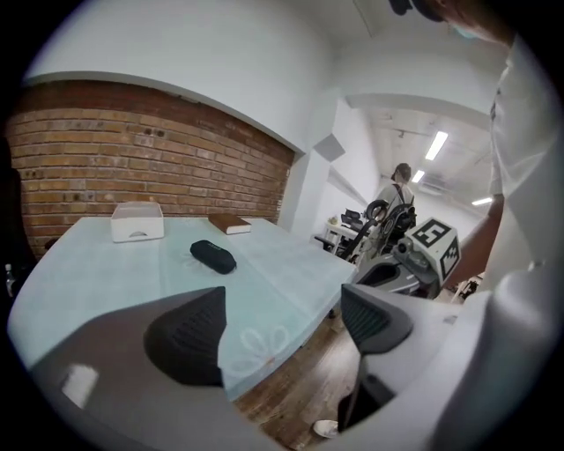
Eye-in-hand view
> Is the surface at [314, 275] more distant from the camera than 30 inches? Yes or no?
no
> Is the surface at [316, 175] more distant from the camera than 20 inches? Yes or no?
yes
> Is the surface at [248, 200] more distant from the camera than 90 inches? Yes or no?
no
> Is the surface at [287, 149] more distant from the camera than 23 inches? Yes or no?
yes
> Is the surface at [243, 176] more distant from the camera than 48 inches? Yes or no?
no
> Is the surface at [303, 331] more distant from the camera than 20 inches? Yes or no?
no
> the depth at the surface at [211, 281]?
about 12.1 inches
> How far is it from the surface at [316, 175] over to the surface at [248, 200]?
about 26.6 inches
